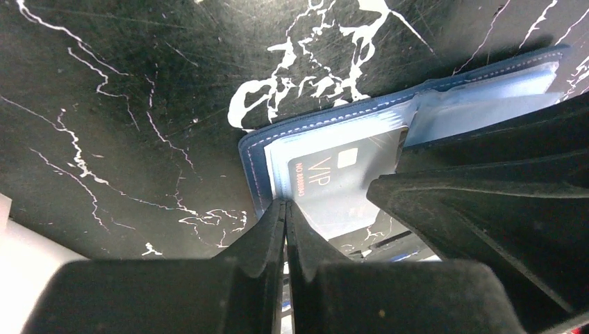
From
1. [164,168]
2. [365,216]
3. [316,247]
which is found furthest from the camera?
[365,216]

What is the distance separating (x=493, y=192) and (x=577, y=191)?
0.068 feet

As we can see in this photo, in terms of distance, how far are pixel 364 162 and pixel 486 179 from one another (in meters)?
0.055

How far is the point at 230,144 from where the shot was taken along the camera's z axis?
115 mm

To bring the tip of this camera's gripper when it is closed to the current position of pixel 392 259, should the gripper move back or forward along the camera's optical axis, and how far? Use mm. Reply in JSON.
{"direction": "forward", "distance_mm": 219}

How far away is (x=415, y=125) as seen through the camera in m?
0.134

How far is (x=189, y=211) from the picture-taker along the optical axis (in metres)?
0.138

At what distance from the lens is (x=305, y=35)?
90 mm

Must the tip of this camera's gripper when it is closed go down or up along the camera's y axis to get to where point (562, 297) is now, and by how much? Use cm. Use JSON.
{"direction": "down", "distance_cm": 2.1}

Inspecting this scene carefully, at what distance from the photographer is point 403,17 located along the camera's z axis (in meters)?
0.098

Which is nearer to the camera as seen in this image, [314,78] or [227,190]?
[314,78]

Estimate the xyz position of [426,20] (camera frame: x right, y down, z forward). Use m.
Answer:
(0.047, -0.051, 0.102)

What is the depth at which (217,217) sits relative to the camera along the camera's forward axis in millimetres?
151

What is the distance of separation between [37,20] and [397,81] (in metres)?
0.114

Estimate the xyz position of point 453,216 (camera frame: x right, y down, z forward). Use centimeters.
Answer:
(6.5, 1.8, 11.8)

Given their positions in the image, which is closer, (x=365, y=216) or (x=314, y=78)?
(x=314, y=78)

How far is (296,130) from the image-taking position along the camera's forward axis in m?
0.117

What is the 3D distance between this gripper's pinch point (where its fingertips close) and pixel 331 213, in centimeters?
3.5

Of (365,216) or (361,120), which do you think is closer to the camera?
(361,120)

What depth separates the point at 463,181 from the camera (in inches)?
4.09

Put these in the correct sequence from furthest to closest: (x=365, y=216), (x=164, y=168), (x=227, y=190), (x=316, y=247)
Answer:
(x=365, y=216), (x=227, y=190), (x=164, y=168), (x=316, y=247)

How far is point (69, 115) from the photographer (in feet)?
0.272

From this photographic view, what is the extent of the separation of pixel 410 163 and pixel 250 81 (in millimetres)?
93

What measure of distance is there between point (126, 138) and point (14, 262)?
65mm

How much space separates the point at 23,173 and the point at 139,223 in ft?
0.160

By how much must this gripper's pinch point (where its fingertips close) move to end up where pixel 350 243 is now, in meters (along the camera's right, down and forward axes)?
(0.055, 0.045, 0.110)

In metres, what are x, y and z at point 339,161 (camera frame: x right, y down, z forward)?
(0.023, -0.004, 0.138)
